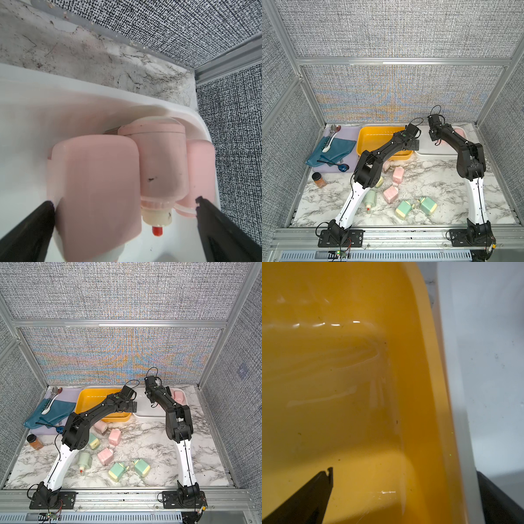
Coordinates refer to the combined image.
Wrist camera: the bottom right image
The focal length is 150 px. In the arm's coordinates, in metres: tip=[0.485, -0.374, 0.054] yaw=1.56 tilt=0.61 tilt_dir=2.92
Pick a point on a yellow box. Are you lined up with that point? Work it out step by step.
Yellow box: at (273, 364)
Going straight down, the gripper lands at: (391, 460)
Gap right in the picture ≈ -0.104 m
Gap up in the picture ≈ 0.080 m
Picture right, in the arm's axes = (cos(yaw), sin(yaw)) = (cos(1.56), sin(1.56)) = (0.011, 1.000)
Picture up, in the arm's axes = (-sin(yaw), cos(yaw)) = (-1.000, 0.011)
Move = gap right × picture right + gap up × picture up = -0.104 × (0.011, 1.000) + 0.080 × (-1.000, 0.011) = (-0.081, -0.103) m
Target = tip + move = (0.485, -0.374) + (-0.081, -0.103) = (0.404, -0.477) m
Length of the move = √((-0.081)² + (-0.103)²) = 0.131 m
Lined up (within 0.02 m)? 0.131 ≥ 0.02, so no
